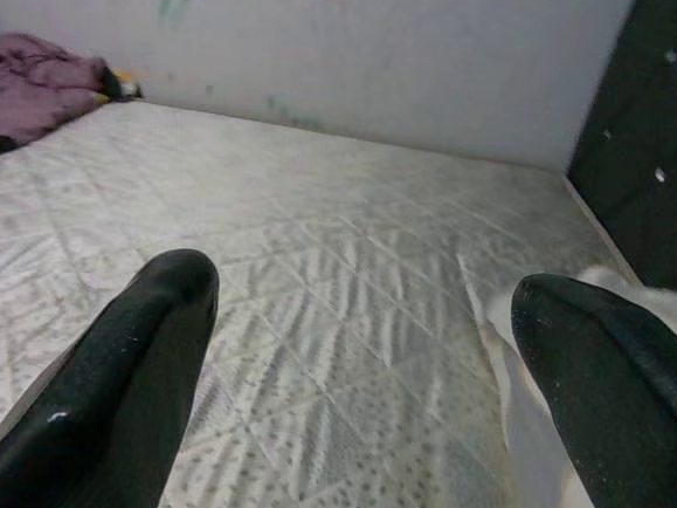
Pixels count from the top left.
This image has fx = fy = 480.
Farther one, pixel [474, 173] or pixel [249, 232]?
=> pixel [474, 173]
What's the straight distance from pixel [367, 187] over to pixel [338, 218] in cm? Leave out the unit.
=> 16.3
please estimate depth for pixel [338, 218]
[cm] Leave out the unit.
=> 90.4
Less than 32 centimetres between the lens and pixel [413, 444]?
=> no
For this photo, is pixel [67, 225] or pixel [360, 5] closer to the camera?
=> pixel [67, 225]
